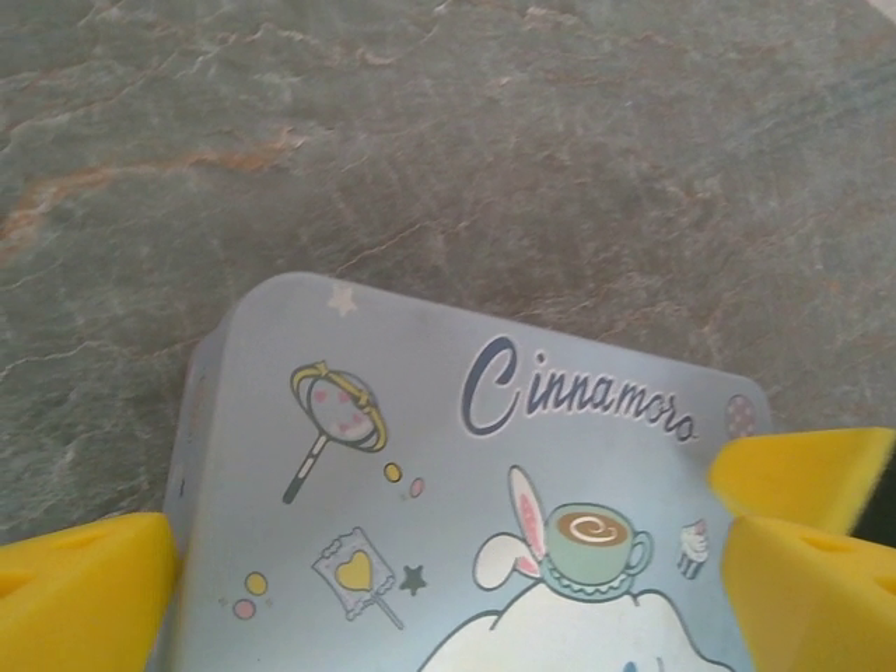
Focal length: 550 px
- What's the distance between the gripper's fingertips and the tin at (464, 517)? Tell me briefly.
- Around 0.023m, I'd say.
